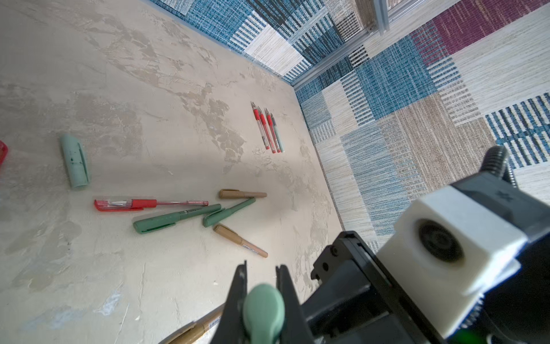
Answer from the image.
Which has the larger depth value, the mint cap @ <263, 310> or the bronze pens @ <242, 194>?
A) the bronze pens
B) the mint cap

A

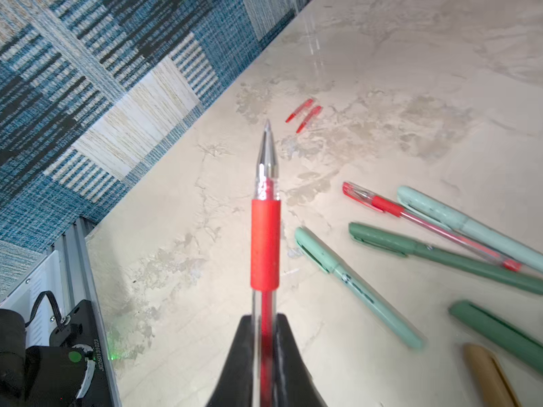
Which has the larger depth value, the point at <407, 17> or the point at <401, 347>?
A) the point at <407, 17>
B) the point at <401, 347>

A

